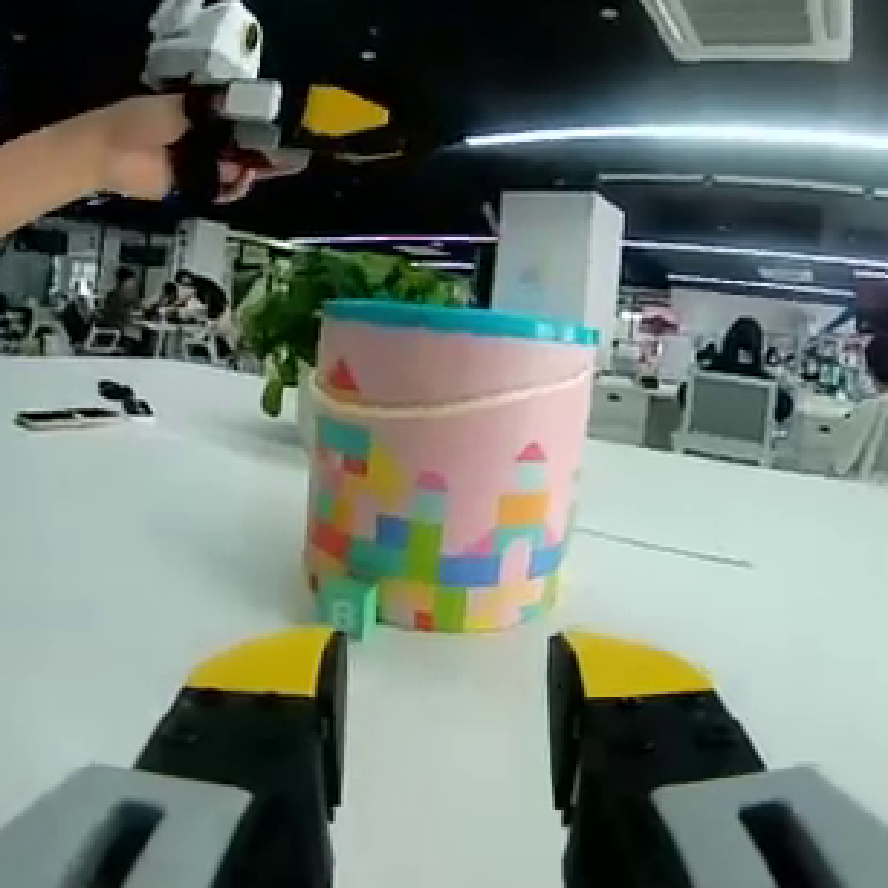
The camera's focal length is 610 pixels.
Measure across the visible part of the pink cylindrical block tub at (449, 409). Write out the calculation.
Actual size: about 17.1 cm
Edges: (314, 453), (573, 484)
Size in pixels = sqrt((573 - 314)^2 + (484 - 453)^2) = 261 px
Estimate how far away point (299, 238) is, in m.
5.606
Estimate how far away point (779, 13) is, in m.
1.975
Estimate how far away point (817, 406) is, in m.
2.615
